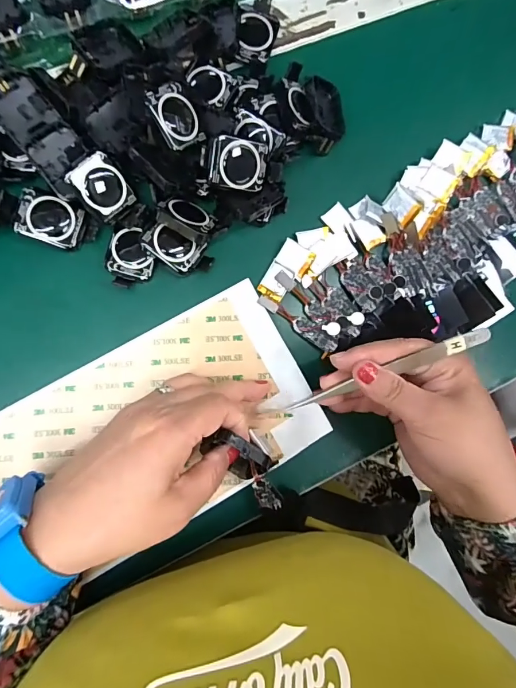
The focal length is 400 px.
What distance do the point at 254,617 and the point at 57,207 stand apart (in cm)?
26.4

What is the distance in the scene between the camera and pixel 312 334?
28.8 cm

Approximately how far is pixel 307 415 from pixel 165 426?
10.1 cm

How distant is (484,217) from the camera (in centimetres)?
30.9

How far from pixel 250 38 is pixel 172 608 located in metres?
0.361

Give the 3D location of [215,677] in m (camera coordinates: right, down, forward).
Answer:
(-0.018, 0.139, 0.167)

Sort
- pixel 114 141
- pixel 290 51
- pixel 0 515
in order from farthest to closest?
pixel 290 51
pixel 114 141
pixel 0 515

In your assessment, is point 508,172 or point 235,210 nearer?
point 235,210

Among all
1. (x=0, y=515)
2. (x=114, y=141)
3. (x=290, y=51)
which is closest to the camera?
(x=0, y=515)

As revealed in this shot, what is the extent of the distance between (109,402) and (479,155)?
12.86 inches

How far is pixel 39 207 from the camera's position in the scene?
0.257 metres

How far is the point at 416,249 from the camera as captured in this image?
0.298 m

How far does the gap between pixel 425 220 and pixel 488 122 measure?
114mm

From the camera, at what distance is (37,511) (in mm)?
197

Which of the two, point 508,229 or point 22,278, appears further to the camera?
point 508,229

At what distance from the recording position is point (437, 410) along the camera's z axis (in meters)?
0.226

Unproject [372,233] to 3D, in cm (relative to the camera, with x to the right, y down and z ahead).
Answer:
(8.4, -8.1, 29.6)

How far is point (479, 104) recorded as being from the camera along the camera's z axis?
0.322 metres

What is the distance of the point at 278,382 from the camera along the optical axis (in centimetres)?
28.3

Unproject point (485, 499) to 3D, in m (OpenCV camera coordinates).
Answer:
(0.129, 0.088, 0.228)

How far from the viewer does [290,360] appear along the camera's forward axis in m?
0.282

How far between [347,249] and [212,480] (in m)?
0.184

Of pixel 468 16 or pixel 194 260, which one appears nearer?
pixel 194 260
